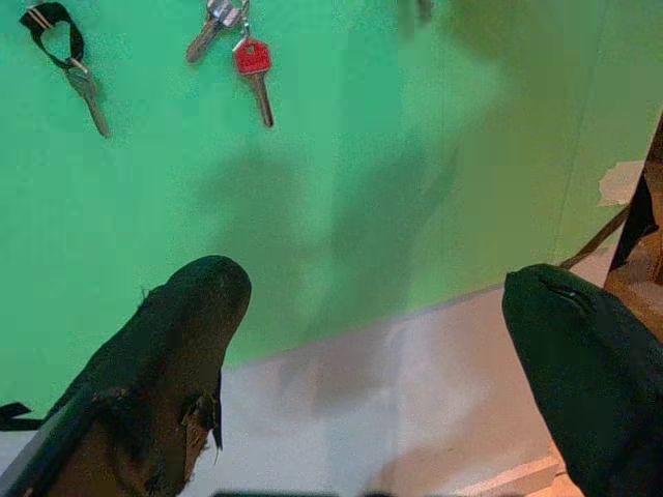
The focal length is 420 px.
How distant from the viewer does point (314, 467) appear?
522mm

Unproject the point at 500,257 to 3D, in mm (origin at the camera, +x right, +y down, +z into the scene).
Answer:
(151, 8, 383)

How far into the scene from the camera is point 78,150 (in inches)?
9.34

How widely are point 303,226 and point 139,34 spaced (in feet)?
0.503

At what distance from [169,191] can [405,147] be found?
160mm

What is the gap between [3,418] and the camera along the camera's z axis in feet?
1.118

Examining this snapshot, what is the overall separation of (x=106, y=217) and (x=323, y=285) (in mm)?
166

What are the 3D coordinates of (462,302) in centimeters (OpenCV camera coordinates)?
(12.3, 5.2, 40.7)

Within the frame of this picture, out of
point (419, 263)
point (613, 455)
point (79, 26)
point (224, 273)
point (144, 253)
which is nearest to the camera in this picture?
point (613, 455)

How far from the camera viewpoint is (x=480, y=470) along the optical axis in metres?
0.675

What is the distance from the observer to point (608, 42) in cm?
28.5

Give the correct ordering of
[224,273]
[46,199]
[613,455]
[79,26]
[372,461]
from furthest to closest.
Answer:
[372,461]
[46,199]
[79,26]
[224,273]
[613,455]

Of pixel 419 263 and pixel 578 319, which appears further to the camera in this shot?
pixel 419 263

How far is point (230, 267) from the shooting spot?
9.7 cm

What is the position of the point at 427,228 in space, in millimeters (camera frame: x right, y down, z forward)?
(74, -17, 339)

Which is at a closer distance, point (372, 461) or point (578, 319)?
point (578, 319)

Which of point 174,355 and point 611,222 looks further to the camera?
point 611,222

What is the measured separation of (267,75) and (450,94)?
121 mm

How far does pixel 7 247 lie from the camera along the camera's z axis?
0.260m

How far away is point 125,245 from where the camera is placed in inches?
11.01

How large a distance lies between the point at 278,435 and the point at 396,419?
0.144m

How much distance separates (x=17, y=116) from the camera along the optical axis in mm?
219

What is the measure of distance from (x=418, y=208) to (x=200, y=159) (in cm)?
16.4
